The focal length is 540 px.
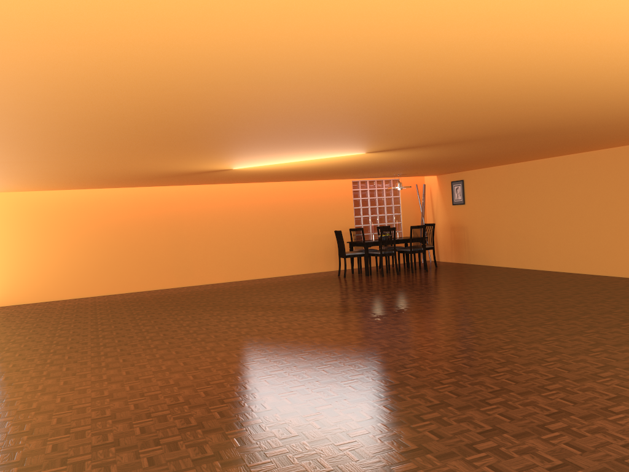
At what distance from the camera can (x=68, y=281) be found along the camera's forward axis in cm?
870

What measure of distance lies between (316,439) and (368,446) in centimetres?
26

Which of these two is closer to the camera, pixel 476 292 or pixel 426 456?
pixel 426 456

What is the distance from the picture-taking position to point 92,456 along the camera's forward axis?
2.58m

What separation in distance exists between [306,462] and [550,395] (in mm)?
1479

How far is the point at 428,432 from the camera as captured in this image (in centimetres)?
260

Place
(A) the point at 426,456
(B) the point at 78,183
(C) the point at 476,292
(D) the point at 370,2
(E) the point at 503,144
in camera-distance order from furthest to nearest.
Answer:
1. (B) the point at 78,183
2. (C) the point at 476,292
3. (E) the point at 503,144
4. (A) the point at 426,456
5. (D) the point at 370,2

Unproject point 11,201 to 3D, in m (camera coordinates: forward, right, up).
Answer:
(8.39, -4.67, 0.53)

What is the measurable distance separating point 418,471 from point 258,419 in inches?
39.6

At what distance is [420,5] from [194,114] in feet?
5.97

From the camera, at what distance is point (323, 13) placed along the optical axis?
175 cm

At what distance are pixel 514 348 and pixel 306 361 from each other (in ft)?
5.05

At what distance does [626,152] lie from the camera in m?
7.02

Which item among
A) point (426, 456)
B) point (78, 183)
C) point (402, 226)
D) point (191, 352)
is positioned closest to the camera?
point (426, 456)

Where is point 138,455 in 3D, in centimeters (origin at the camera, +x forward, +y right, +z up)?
(256, -83, -103)

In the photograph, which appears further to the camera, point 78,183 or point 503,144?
point 78,183

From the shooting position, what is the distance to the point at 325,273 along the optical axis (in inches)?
395

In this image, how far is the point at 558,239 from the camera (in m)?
8.15

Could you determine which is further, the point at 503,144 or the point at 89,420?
the point at 503,144

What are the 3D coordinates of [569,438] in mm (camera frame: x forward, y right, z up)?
(2443, 1144, -908)

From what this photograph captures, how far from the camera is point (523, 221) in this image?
8.77 m

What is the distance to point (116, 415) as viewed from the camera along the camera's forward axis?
10.3 ft

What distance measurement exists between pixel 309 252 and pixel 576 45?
8.15 m
